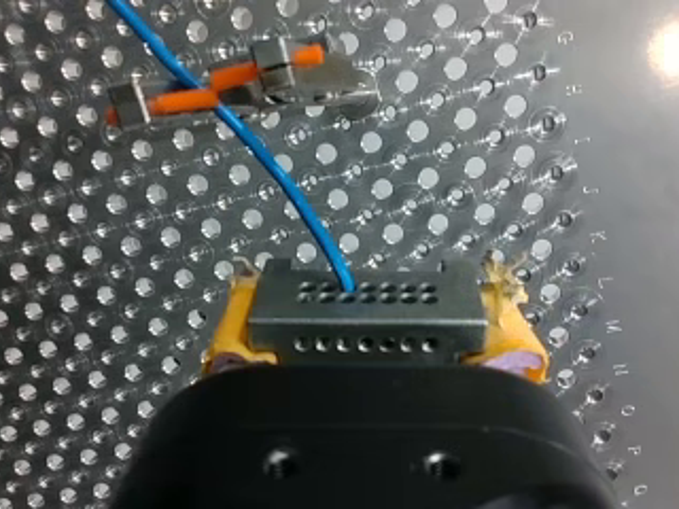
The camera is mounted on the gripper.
how far away is the grey connector @ column 342, row 312 from the camera in this shot
Give it in cm. Leave out the unit. 11.6
how far away is the spot at column 189, row 130 from the camera in this shot
Give it in cm. Leave out the unit. 28.3
how far away is the spot at column 9, row 323 from the camera in this shot
Give it in cm. Leave out the unit. 32.3
how far away is the spot at column 349, row 452 from the camera in this shot
Give it in cm. Leave out the unit. 7.5
how far away is the spot at column 368, row 412 from the camera in this shot
Give it in cm. Leave out the unit. 7.9
how far away is the spot at column 234, row 75 from the camera in this shot
Give it in cm. Leave out the unit. 10.9
Of the spot at column 597, row 83 and the spot at column 285, row 317, which one is farther from the camera? spot at column 597, row 83
What distance is there between the spot at column 189, row 130 and the grey connector @ column 342, row 312? Give it in cm. Leave out the unit. 19.1
